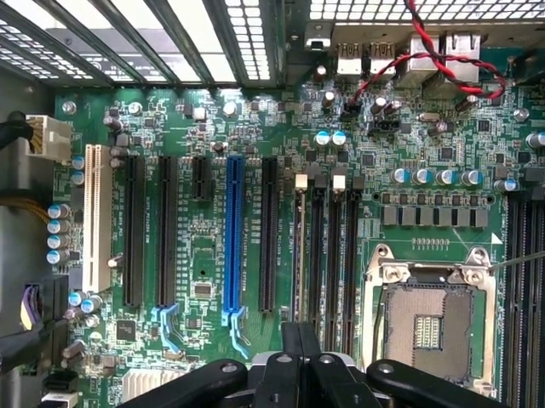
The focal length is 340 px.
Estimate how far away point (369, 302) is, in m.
0.198
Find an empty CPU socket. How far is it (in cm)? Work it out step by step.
Location: (431, 318)
Edge pixels: (363, 312), (494, 317)
Apparent size = sqrt((494 - 363)^2 + (317 - 312)^2) = 131 px
Physical size: about 7.7 cm
Distance from the camera = focal length * physical size / apparent size = 340 * 7.7 / 131 = 20.0 cm
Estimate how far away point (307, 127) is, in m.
0.201
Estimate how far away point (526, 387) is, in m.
0.194
